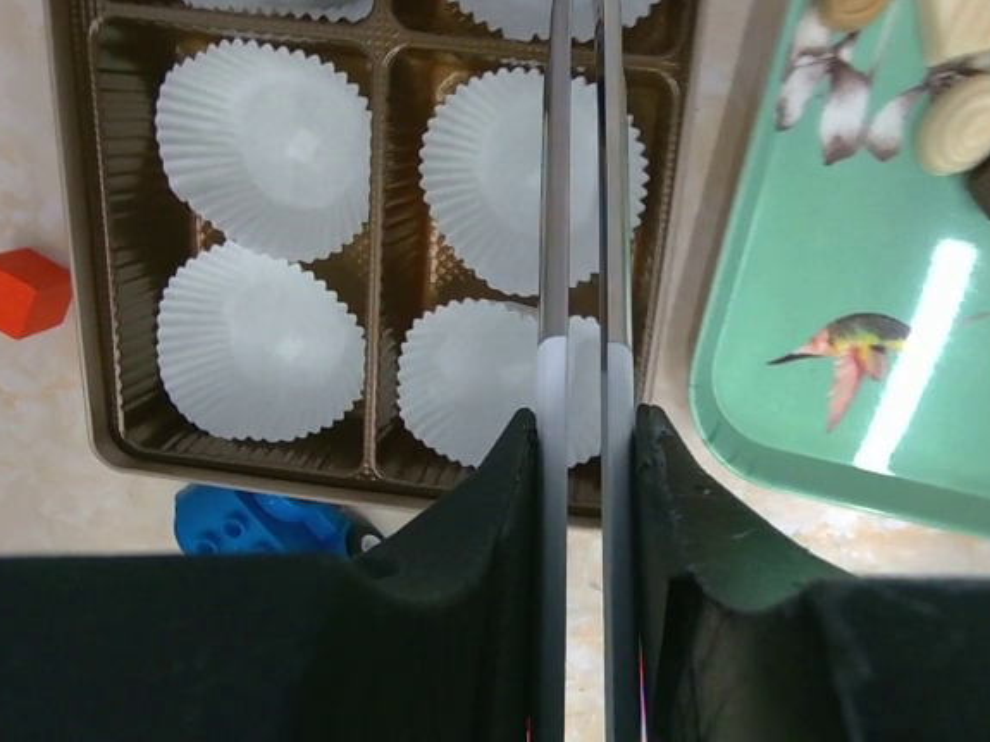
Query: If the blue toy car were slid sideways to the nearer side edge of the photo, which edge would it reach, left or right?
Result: Left.
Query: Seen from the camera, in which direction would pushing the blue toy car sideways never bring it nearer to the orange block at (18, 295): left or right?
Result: Right.
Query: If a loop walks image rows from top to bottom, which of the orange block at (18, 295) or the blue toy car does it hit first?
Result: The orange block.
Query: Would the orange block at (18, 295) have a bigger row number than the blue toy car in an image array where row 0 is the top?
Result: No.
